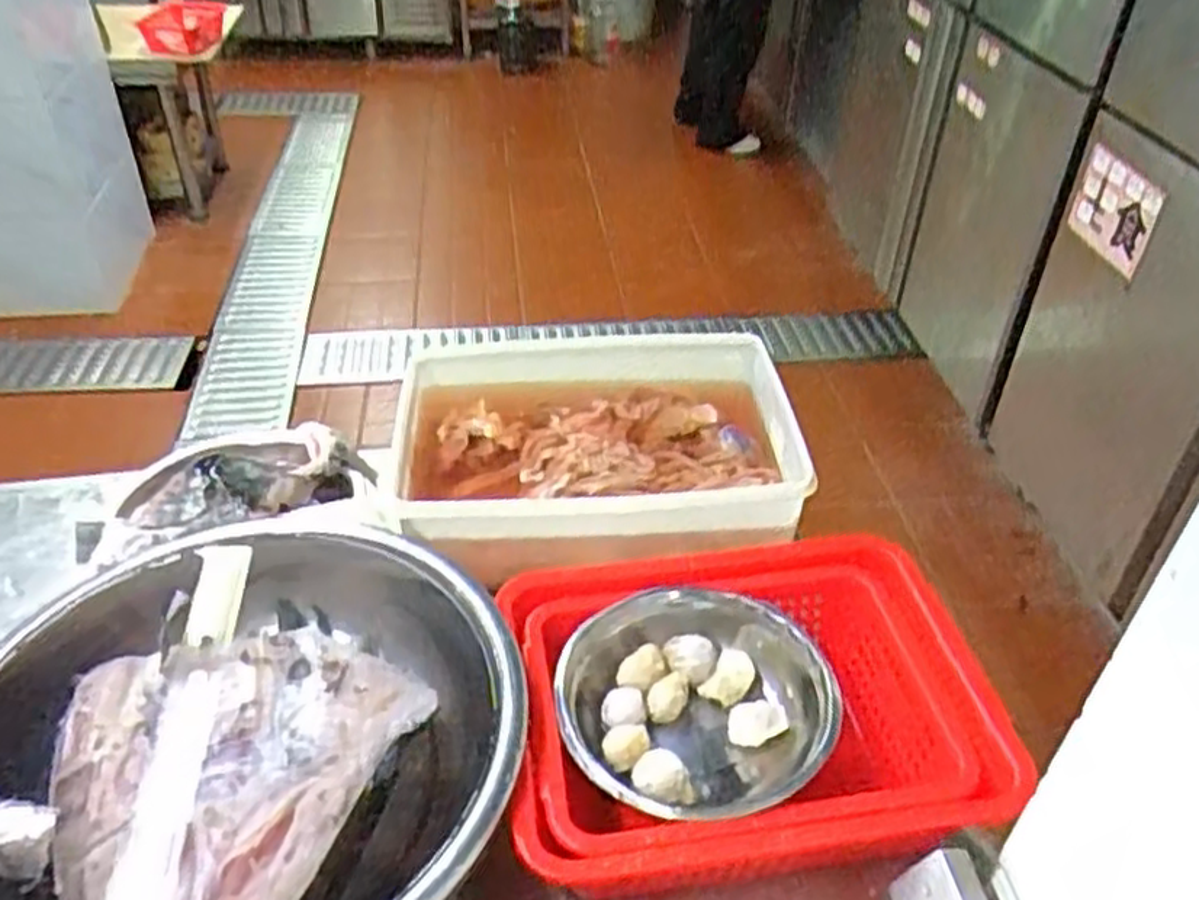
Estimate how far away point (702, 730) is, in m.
0.601
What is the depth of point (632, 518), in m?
0.798
